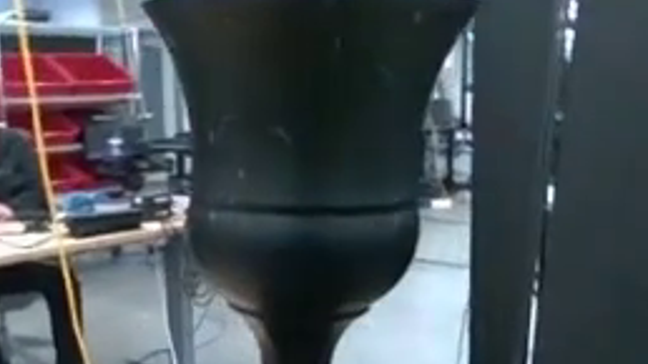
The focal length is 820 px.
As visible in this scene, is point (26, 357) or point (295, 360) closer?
point (295, 360)

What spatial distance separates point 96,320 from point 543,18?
2.884 meters

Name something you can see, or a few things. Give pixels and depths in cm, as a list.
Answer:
- black candle stick holder (307, 154): 8.6 cm

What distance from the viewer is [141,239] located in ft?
9.402

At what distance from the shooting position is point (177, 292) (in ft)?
10.859

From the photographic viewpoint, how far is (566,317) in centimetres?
239.4

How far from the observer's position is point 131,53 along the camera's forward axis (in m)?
5.572

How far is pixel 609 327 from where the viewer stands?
2.266 meters

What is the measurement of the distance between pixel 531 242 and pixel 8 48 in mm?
3904

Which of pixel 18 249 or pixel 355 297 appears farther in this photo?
pixel 18 249

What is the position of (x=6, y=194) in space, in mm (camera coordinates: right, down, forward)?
(-1242, 43, 3043)

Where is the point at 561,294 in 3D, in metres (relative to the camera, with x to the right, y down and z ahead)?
(0.665, 0.330, 2.412)

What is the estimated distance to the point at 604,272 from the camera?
2273mm

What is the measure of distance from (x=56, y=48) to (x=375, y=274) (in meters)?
5.676

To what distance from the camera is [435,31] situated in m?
0.090

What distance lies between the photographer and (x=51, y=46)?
17.632 ft

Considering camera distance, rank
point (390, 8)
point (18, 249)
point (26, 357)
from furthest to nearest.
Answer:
point (26, 357) → point (18, 249) → point (390, 8)
